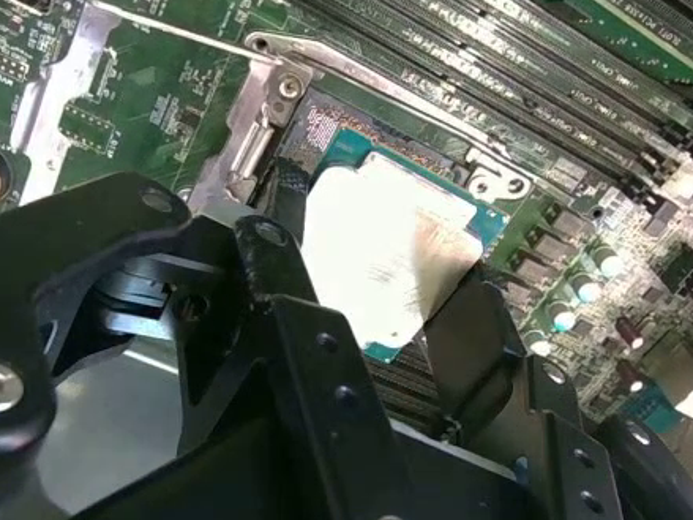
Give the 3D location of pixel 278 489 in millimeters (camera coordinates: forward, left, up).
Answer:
(69, 8, -26)

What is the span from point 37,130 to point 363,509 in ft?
0.414

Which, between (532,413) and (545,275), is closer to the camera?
(532,413)

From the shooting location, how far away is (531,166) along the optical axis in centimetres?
20.9

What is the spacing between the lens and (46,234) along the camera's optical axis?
83 millimetres

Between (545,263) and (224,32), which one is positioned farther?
(545,263)

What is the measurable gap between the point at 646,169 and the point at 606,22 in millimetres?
56

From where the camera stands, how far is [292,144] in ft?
0.648

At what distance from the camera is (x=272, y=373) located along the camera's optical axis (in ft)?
0.267

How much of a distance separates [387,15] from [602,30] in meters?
0.059

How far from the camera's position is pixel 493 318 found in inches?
5.26

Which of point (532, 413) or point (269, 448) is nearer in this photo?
point (269, 448)

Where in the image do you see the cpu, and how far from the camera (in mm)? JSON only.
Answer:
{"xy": [387, 258], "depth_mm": 145}

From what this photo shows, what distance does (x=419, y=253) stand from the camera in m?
0.145

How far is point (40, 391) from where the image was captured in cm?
6.2

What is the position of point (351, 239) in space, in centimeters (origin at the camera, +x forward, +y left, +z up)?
(14.1, -0.1, 0.5)

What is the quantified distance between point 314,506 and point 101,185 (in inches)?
2.44

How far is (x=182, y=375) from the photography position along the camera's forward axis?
106mm
